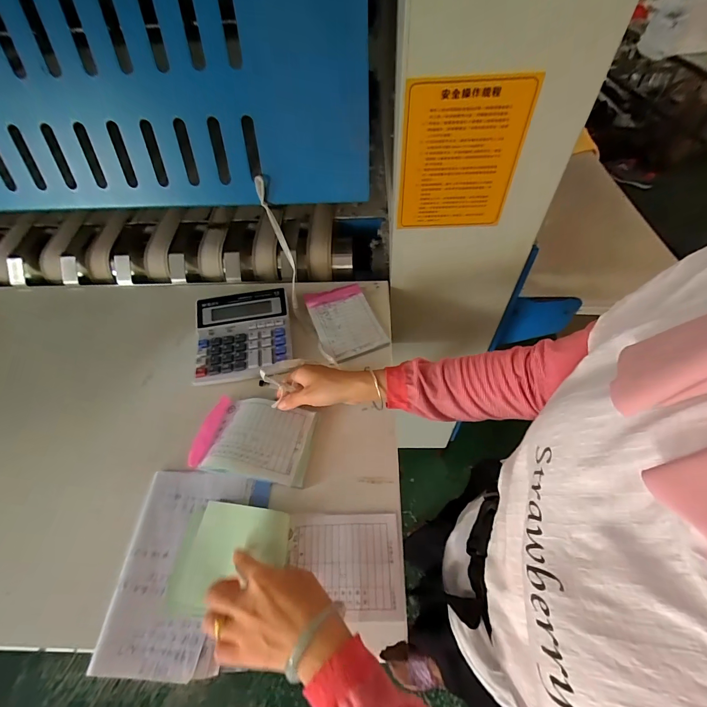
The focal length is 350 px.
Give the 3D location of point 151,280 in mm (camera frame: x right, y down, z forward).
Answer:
(-408, -147, 711)

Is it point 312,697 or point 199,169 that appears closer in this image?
point 312,697

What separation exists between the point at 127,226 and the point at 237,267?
29.2cm

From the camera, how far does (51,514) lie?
0.485m

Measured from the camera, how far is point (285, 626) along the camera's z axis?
300mm

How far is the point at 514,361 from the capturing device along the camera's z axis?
0.395 meters

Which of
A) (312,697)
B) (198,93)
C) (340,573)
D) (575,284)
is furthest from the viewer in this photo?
(575,284)

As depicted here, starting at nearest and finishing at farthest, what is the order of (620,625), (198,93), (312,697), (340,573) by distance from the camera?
1. (620,625)
2. (312,697)
3. (340,573)
4. (198,93)

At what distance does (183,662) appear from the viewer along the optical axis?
0.365 m

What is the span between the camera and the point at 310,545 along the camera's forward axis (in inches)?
16.40

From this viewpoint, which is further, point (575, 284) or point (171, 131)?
point (575, 284)

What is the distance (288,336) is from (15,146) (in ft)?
1.652

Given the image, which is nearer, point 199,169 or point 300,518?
point 300,518

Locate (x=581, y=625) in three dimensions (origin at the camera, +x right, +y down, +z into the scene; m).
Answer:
(0.114, 0.136, 0.176)

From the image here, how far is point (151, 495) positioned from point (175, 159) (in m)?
0.490

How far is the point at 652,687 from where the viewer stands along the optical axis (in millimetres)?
145

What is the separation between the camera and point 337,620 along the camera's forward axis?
306 millimetres

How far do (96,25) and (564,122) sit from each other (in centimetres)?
61.0

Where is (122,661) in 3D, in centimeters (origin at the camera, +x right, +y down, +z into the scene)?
(-24.0, 31.9, 36.5)

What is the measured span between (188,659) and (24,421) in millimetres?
426

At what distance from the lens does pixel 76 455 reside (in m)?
0.531

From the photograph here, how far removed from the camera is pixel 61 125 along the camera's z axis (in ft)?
1.703

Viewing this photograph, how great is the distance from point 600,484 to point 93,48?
73.5 cm
